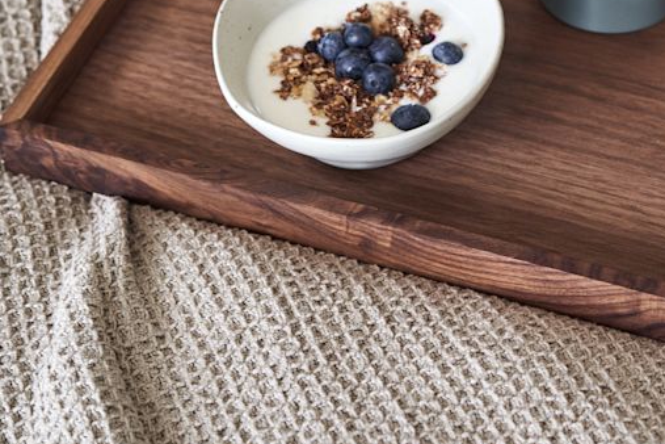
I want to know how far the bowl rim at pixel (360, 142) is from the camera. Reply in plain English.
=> That's 98.9 cm.
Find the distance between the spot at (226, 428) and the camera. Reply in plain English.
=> Somewhere near 94.0 cm.
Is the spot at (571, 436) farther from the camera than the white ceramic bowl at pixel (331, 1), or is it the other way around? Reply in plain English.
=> The white ceramic bowl at pixel (331, 1), it's more distant.
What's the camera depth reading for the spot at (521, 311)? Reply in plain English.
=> Estimated at 98.7 cm.
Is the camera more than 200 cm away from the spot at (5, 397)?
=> No.
